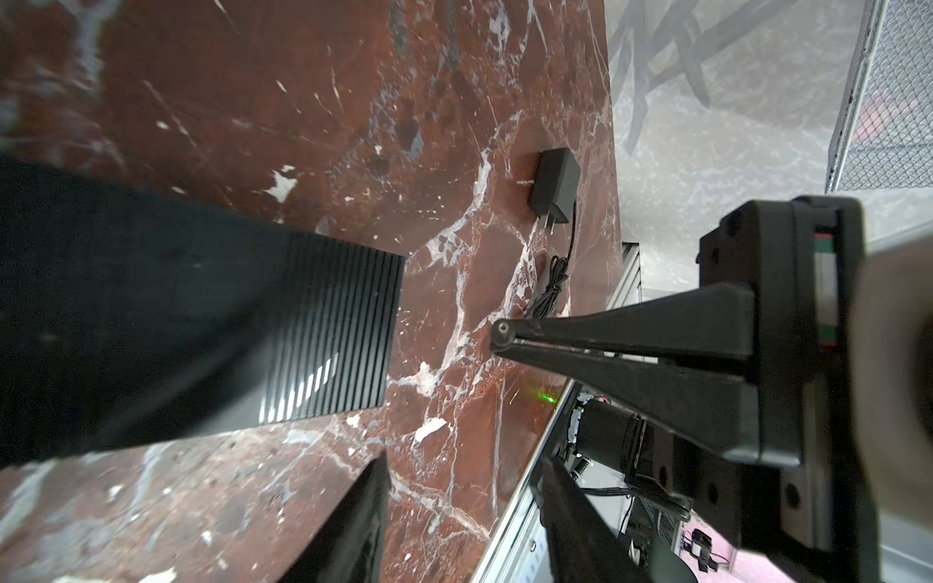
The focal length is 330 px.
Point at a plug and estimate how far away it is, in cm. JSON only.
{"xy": [552, 199], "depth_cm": 26.4}
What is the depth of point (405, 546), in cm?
21.0
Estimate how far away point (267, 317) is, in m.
0.11
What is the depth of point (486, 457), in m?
0.27
